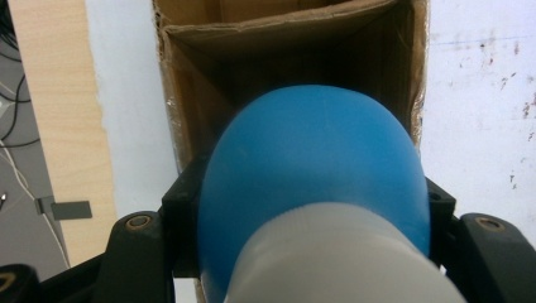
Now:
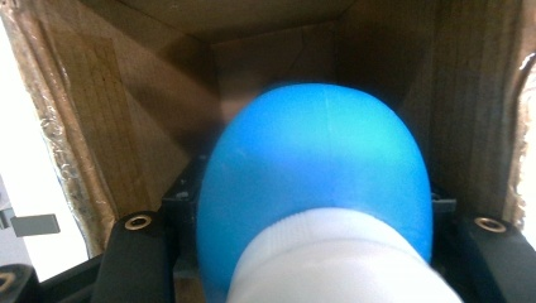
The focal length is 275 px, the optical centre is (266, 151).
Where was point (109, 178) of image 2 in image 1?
[193, 152]
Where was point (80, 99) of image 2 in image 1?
[184, 107]
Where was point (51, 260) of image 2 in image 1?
[82, 242]
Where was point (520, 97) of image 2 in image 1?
[411, 113]
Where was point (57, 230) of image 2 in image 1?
[90, 215]
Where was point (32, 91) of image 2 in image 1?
[168, 102]
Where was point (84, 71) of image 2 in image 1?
[185, 92]
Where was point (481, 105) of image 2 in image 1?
[399, 117]
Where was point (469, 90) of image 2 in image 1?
[395, 108]
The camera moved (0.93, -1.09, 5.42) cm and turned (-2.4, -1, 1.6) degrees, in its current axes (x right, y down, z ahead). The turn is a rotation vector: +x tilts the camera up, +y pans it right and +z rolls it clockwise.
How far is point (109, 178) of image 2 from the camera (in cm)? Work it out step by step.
In image 1: (193, 152)
Lens distortion: small
Corrected for the turn = (193, 152) rotated by (2.4, 1, -1.6) degrees = (198, 142)
Disparity in x = 198 - 109 = 89 px
Pixels from centre = 198 - 266 = -68 px
Depth = (focal length · move right - pixels from centre · move ahead) / disparity = (275 · 0.93 - (-68) · 5.42) / 89 = (255.75 - (-368.56)) / 89 = 624.31 / 89 = 7.0 cm
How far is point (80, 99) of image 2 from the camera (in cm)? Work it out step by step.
In image 1: (184, 107)
Lens distortion: small
Corrected for the turn = (184, 107) rotated by (2.4, 1, -1.6) degrees = (187, 98)
Disparity in x = 187 - 80 = 107 px
Pixels from centre = 187 - 266 = -79 px
Depth = (focal length · move right - pixels from centre · move ahead) / disparity = (275 · 0.93 - (-79) · 5.42) / 107 = (255.75 - (-428.18)) / 107 = 683.93 / 107 = 6.4 cm
